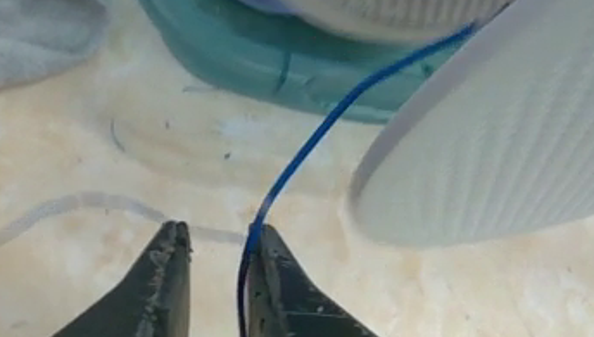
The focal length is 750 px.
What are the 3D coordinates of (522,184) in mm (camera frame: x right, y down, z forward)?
(44, 3, 154)

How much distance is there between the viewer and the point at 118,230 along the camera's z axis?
358mm

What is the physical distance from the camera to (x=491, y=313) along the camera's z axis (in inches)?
16.03

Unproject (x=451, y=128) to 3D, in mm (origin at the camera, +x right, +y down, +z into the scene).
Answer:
(24, -6, 120)

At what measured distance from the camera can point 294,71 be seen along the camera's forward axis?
319 mm

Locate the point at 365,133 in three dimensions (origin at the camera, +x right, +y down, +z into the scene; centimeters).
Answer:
(3.6, -1.9, 42.0)

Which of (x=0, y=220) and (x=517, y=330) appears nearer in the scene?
(x=0, y=220)

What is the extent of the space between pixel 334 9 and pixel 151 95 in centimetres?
22.0

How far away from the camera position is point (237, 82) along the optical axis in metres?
0.323

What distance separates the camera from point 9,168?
1.150ft

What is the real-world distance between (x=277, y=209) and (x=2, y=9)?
175 mm

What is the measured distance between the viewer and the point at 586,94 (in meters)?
0.116

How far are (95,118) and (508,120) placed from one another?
0.288 meters

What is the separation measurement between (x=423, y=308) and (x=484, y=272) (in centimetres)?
4.3

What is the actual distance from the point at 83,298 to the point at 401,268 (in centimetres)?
16.4

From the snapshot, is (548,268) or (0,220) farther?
(548,268)

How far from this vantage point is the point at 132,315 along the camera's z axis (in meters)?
0.097

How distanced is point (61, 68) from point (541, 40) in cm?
31.4

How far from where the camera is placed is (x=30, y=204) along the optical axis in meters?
0.348

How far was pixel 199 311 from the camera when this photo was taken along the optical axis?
0.357m
